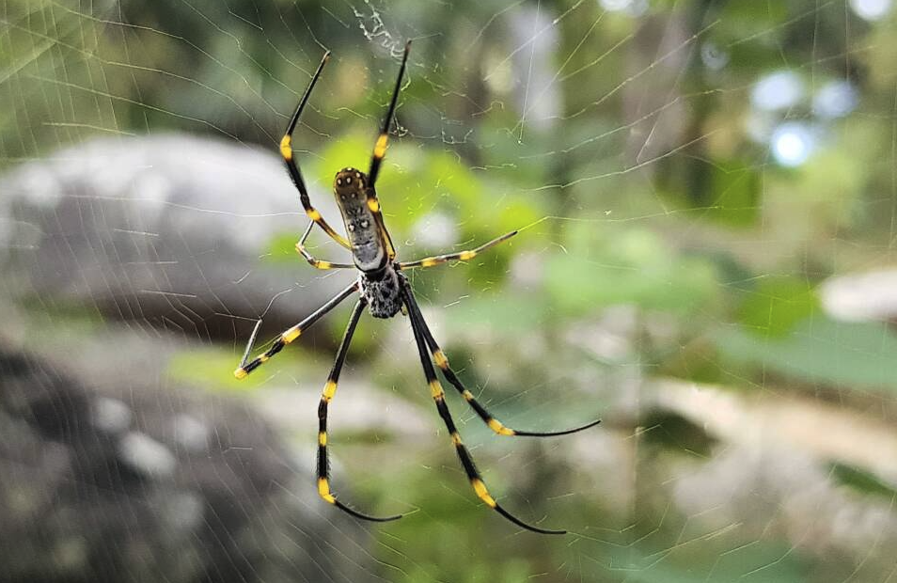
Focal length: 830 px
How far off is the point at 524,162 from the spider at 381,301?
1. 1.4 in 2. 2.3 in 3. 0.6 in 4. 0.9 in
2. 2.3 in
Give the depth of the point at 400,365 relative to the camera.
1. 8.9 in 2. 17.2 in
1. 8.9 in
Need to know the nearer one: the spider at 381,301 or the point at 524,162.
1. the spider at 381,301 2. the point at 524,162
1. the spider at 381,301
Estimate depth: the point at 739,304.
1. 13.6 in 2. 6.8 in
2. 6.8 in
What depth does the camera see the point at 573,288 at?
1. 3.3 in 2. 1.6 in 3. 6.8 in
3. 6.8 in
